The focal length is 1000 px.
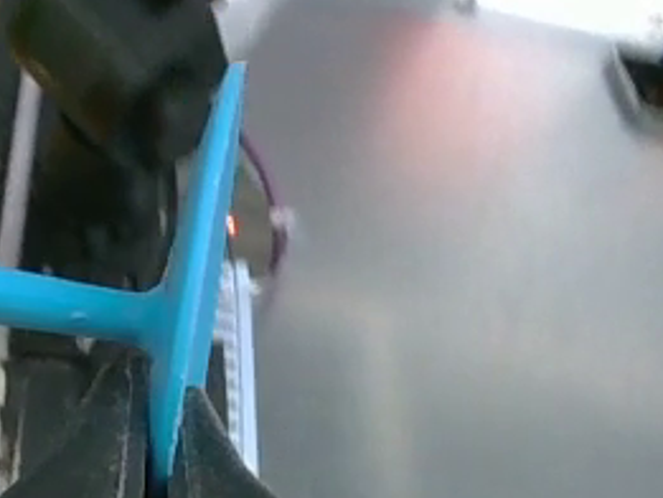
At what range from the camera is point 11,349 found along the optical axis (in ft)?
1.44

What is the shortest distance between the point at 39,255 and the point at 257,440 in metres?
0.14

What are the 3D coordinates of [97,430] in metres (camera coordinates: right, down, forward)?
(-0.027, 0.021, 0.113)

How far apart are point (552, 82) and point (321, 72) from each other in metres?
0.18

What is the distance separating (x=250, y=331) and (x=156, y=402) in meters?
0.38

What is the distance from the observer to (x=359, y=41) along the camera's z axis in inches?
26.60

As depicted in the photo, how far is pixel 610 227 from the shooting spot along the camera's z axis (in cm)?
65.6

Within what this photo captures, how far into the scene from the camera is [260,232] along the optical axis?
0.54 m

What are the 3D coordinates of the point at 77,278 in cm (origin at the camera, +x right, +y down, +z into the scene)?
(-12.2, 1.4, 46.5)

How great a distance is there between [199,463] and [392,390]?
41.2 centimetres

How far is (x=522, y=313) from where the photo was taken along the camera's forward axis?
0.58 m

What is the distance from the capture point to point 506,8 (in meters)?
0.76

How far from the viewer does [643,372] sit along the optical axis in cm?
58.9

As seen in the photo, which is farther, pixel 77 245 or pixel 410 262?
pixel 410 262

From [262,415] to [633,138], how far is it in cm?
37.8

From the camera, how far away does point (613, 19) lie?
80.7 centimetres

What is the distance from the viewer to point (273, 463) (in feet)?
1.50

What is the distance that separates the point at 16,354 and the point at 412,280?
0.743 ft

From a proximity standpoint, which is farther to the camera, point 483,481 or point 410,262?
point 410,262

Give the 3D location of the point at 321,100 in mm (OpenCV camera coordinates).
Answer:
(-8, -92, 625)
